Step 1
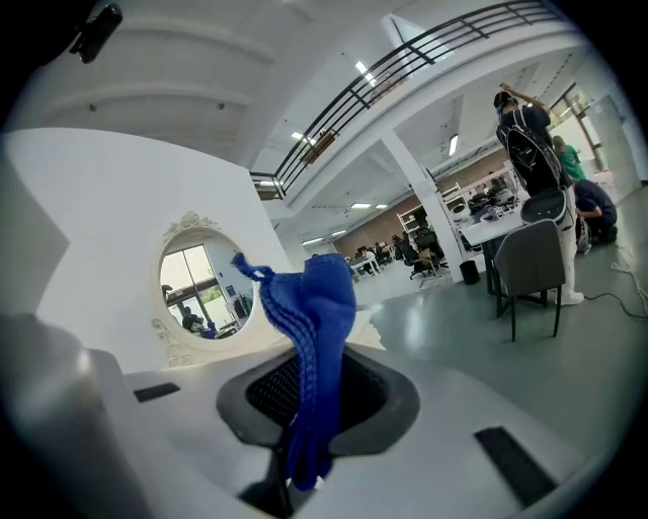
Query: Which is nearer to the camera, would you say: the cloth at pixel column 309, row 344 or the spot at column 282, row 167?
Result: the cloth at pixel column 309, row 344
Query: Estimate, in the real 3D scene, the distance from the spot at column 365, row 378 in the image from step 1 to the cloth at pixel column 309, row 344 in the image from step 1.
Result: 35mm
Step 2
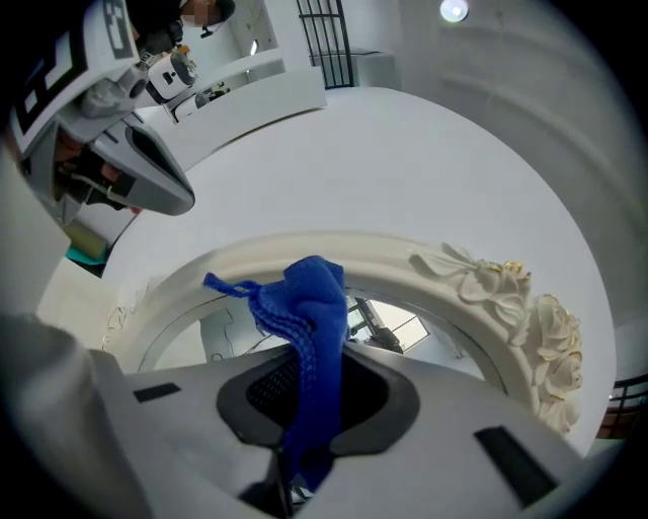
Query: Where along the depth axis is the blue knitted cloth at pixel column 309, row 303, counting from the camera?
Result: 91mm
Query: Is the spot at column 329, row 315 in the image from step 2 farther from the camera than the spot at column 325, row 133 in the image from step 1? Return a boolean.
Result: false
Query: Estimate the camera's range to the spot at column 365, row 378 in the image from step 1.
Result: 65mm
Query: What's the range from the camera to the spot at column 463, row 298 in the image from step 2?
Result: 87mm
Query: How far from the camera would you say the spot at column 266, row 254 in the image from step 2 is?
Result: 138mm
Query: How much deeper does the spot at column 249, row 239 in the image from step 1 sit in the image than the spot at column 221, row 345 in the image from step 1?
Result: 282mm
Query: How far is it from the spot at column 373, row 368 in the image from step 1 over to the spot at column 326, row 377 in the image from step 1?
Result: 28mm
